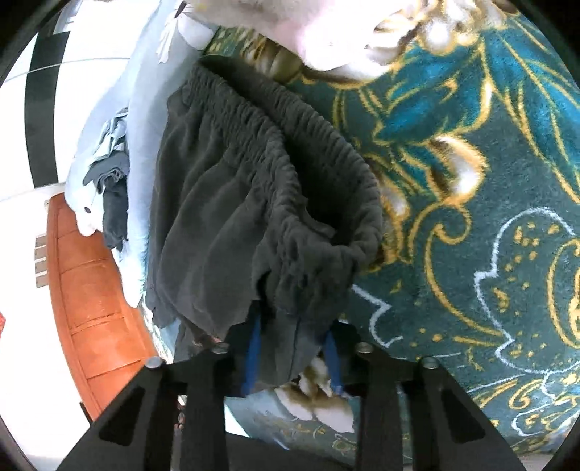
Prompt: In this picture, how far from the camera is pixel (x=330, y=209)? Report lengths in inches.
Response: 4.7

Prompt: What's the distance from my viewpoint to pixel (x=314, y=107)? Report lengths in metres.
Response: 0.116

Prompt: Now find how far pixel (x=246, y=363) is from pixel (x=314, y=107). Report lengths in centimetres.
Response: 14.0

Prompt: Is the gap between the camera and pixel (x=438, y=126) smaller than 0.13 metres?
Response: yes

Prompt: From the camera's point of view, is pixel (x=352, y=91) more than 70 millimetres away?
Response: yes

